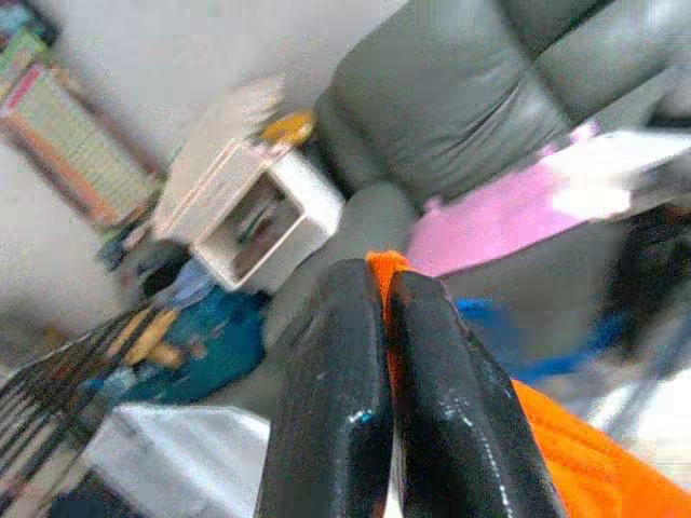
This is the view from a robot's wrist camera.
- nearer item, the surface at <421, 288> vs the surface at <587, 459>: the surface at <421, 288>
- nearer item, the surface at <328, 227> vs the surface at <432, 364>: the surface at <432, 364>
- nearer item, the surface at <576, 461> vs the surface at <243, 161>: the surface at <576, 461>
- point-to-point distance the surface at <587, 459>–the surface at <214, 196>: 118 cm
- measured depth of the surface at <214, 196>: 119 cm
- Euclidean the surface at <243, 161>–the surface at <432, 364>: 115 cm
